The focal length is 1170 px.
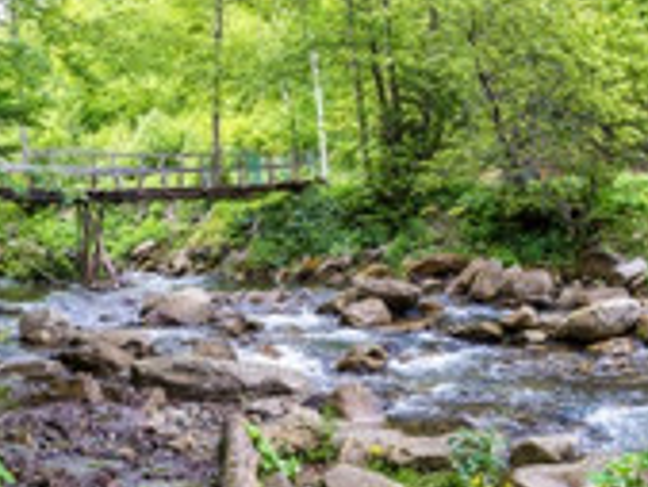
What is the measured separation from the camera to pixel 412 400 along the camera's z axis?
12.6 meters

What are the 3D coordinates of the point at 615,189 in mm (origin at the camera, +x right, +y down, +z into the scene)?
(5736, -1057, 22648)

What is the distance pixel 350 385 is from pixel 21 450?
4696 mm

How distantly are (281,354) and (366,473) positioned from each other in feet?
25.2

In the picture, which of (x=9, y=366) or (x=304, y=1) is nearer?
(x=9, y=366)

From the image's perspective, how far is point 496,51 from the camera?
2149 cm

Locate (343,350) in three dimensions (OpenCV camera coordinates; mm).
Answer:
(285, 1449, 15894)

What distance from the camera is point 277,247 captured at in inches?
1092

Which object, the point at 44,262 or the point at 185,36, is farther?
the point at 185,36

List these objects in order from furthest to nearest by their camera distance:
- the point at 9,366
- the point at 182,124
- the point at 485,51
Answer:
the point at 182,124 > the point at 485,51 > the point at 9,366

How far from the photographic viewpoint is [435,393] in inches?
513

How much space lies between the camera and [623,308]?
16.8 m

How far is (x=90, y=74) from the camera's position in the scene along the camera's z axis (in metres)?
16.1

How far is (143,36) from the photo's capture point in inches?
1097

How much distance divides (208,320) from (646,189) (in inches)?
371

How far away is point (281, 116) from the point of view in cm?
3621

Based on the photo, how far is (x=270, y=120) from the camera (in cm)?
3760

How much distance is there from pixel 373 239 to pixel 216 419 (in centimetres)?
1658

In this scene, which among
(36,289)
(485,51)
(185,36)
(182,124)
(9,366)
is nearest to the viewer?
(9,366)

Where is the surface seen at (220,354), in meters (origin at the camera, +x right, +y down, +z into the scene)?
(-1.20, 1.31, 13.88)

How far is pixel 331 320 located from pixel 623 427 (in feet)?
28.0

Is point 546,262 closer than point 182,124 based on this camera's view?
Yes

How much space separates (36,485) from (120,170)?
20.6 meters
